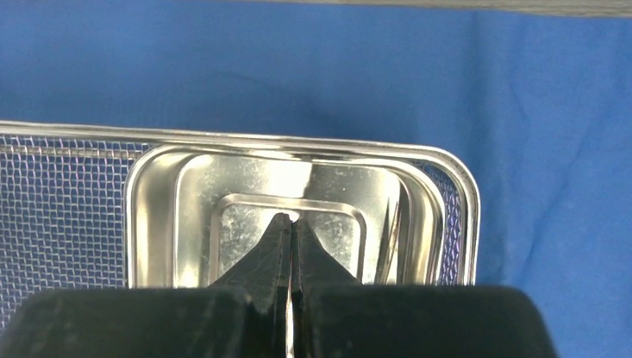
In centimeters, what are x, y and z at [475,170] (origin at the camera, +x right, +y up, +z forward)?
(9.2, 0.5, 21.9)

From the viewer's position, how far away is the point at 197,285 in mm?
236

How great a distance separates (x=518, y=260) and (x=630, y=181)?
0.074 metres

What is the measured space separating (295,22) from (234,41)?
3.8 cm

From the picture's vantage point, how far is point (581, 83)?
0.211 meters

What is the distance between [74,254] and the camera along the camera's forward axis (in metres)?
0.243

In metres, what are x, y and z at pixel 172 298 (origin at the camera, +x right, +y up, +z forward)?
(-0.013, -0.011, 0.033)

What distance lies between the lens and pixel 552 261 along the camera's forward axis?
0.224 metres

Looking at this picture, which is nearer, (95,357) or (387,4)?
(95,357)

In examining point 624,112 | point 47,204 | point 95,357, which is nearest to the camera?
point 95,357

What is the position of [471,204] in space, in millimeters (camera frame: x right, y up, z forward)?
(65, -11, 159)

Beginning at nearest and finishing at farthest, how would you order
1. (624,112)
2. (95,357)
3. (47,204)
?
(95,357)
(624,112)
(47,204)

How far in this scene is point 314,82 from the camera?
0.220 meters

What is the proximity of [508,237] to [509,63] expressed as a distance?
0.100 metres

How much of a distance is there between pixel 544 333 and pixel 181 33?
236 mm

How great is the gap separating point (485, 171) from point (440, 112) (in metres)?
0.043

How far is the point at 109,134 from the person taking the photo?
164 millimetres

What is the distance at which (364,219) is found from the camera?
225 millimetres

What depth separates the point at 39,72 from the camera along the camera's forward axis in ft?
0.751

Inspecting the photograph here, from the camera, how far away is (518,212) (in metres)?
0.221

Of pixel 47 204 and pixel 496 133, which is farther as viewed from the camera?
pixel 47 204

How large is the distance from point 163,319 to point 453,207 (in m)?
0.155

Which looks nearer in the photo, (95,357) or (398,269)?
(95,357)
